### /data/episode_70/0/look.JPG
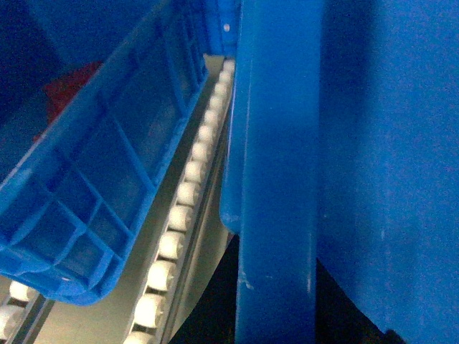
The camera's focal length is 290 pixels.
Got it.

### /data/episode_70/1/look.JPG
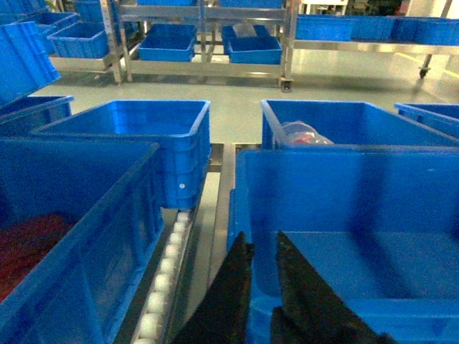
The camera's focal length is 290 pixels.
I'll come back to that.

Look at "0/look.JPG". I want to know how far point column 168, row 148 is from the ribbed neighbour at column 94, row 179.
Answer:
The actual distance between point column 168, row 148 and the ribbed neighbour at column 94, row 179 is close to 139mm.
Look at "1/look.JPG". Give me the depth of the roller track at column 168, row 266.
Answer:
The z-distance from the camera to the roller track at column 168, row 266 is 434mm.
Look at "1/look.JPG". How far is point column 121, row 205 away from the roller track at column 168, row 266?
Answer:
The straight-line distance between point column 121, row 205 and the roller track at column 168, row 266 is 127mm.
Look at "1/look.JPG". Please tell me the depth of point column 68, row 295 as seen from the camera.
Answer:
The distance between the camera and point column 68, row 295 comes out to 244mm.
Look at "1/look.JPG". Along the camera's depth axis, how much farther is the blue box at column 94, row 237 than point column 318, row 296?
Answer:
How much farther the blue box at column 94, row 237 is than point column 318, row 296 from the camera: 219mm.
